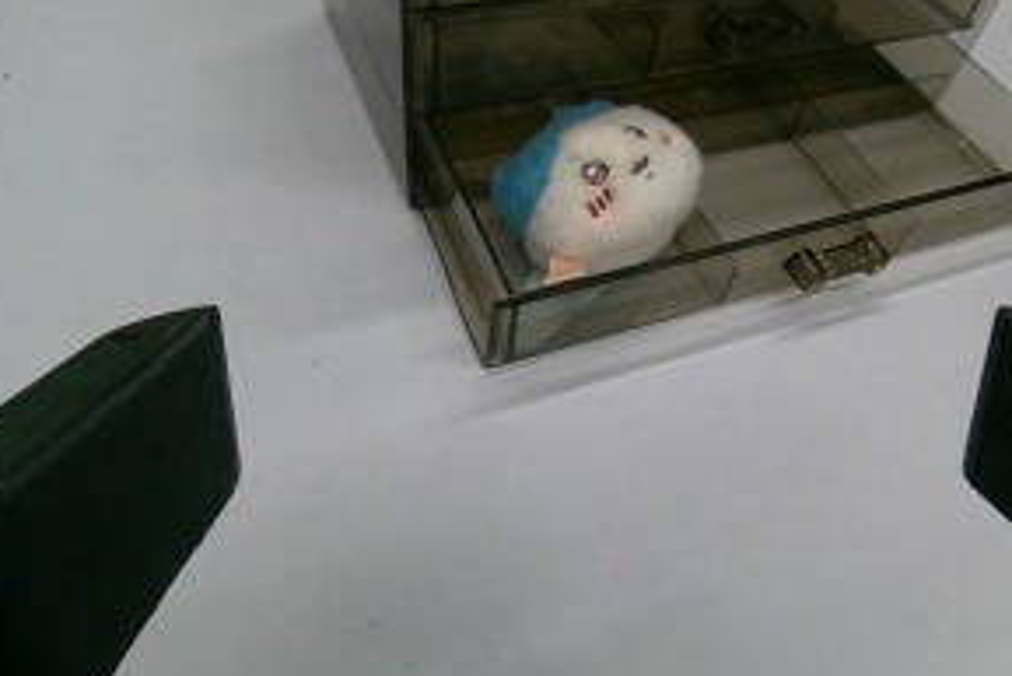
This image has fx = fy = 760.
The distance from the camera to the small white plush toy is 0.215 metres.
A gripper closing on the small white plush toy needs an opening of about 0.059 metres.
